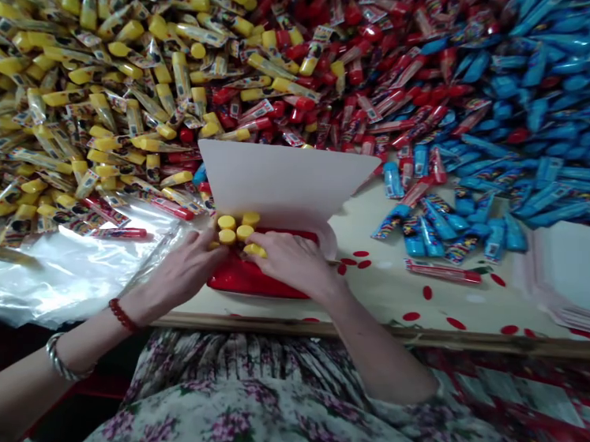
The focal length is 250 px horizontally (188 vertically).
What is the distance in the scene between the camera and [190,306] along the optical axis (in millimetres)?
411

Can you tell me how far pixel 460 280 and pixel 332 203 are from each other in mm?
325

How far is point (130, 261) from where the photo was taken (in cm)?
40.7

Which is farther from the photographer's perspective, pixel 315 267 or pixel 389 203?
pixel 389 203

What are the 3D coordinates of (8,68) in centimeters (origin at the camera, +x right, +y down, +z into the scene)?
(-50.5, -36.0, 31.3)

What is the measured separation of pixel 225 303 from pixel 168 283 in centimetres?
18.5

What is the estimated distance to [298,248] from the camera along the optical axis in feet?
1.01

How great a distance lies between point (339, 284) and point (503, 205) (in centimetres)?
50.4

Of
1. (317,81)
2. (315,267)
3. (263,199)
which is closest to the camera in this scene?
(315,267)

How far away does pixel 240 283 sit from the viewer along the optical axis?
16.37 inches

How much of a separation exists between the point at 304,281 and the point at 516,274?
1.502 ft

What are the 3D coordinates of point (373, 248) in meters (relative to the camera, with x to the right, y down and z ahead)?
(0.143, 0.067, 0.524)

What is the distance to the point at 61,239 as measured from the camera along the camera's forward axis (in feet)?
1.35

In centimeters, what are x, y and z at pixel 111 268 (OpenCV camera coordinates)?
(-32.8, 11.6, 39.4)

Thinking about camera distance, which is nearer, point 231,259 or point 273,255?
point 273,255

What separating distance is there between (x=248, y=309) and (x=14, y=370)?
0.959 feet

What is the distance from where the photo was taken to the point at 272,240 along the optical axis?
0.31 meters

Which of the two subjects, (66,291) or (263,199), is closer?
(263,199)

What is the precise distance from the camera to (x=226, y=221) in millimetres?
378

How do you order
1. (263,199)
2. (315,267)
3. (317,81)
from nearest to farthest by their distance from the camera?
(315,267), (263,199), (317,81)

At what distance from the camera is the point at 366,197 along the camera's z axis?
0.58 metres

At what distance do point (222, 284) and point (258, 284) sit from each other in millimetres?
62

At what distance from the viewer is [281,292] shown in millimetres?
428
